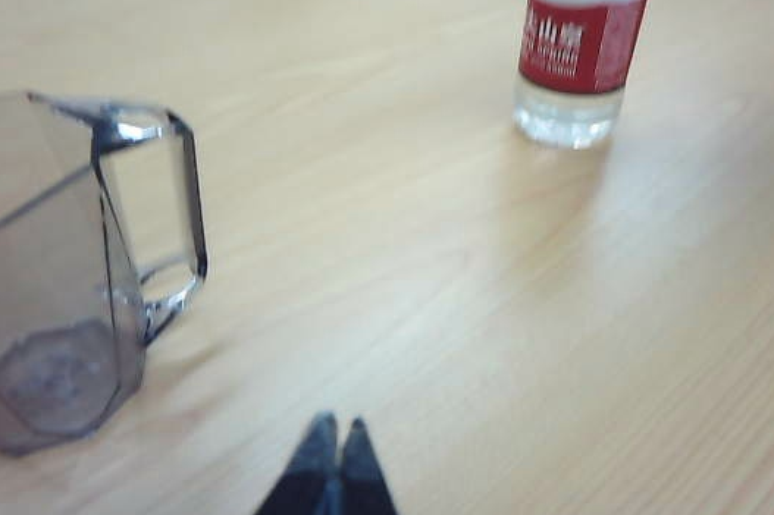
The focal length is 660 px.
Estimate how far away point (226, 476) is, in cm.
22.1
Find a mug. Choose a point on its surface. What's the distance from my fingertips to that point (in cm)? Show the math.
Where the fingertips would meet: at (340, 443), depth: about 9.5 cm
Mug: at (49, 264), depth: about 18.7 cm
Forward = object depth - fingertip depth = 18.7 - 9.5 = 9.2 cm
Right of the fingertips: about -9.1 cm
Down from the fingertips: about -1.3 cm
Straight-line distance = sqrt(forward^2 + right^2 + down^2) = sqrt(9.2^2 + (-9.1)^2 + (-1.3)^2) = 13.0 cm
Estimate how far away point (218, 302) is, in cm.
28.6
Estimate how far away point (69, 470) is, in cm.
22.3
